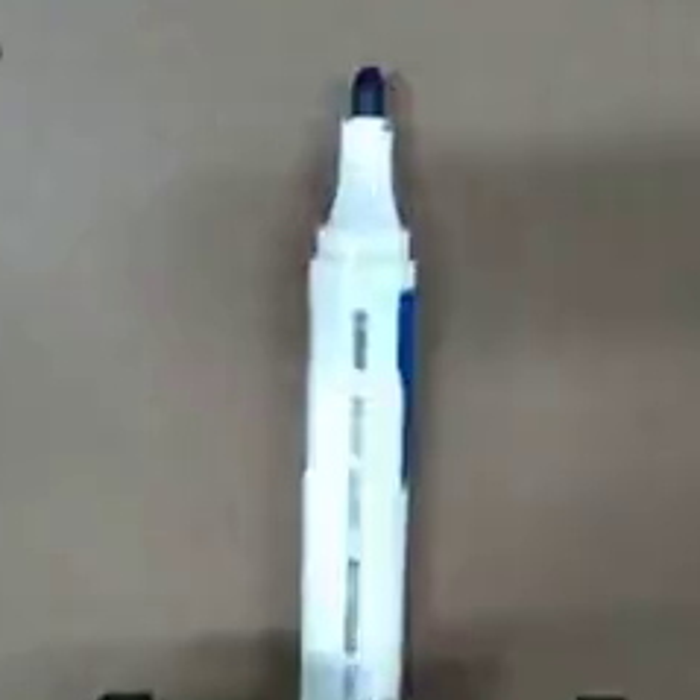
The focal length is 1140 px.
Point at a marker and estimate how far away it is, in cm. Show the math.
Position in the image: (361, 273)
Edge pixels: (304, 534), (407, 537)
Span in pixels = sqrt((407 - 304)**2 + (537 - 534)**2) = 103 px
Physical span ~ 1.4 cm
Depth = focal length * physical span / span in pixels = 1140 * 1.4 / 103 = 15.5 cm
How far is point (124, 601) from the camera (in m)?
0.168
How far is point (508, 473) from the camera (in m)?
0.166
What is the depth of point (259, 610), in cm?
16.8
